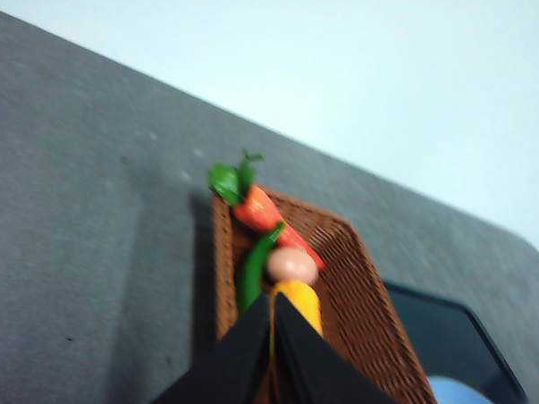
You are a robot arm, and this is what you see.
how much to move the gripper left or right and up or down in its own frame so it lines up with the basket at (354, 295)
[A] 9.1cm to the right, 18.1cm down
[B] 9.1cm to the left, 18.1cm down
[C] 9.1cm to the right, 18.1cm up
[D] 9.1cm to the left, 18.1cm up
[A] 9.1cm to the right, 18.1cm down
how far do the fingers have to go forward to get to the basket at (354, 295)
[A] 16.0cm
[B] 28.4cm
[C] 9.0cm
[B] 28.4cm
